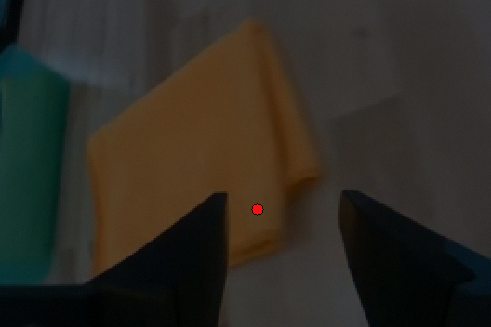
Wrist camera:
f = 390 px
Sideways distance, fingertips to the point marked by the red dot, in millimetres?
4mm to the left
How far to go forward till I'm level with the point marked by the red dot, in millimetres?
about 104mm
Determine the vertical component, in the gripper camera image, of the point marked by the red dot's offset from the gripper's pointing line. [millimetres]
60mm down
